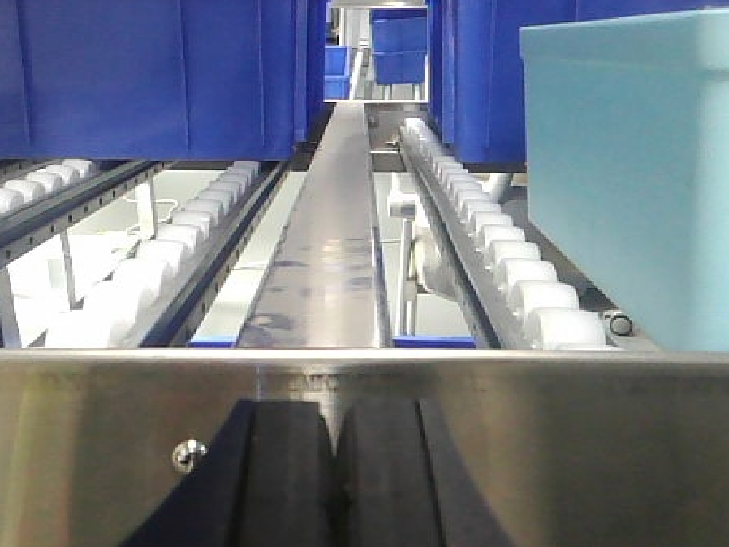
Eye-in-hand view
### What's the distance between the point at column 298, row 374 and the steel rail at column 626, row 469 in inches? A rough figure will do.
3

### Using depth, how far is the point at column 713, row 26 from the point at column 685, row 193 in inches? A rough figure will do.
2

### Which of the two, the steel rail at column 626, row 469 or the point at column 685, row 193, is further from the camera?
point at column 685, row 193

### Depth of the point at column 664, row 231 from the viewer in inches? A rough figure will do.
11

